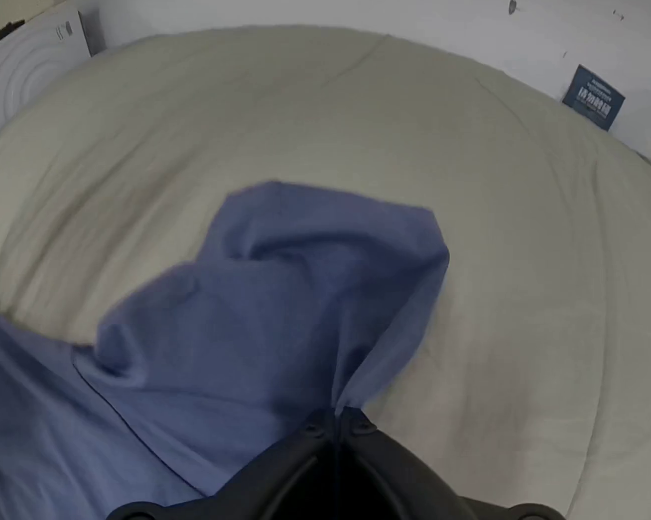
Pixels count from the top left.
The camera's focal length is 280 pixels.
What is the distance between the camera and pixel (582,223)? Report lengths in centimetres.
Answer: Approximately 18.1 cm.
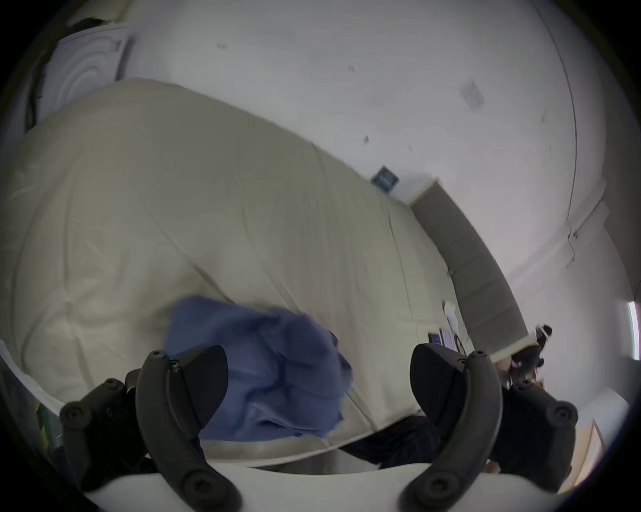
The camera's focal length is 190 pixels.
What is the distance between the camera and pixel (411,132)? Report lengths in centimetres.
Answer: Approximately 95.4 cm.
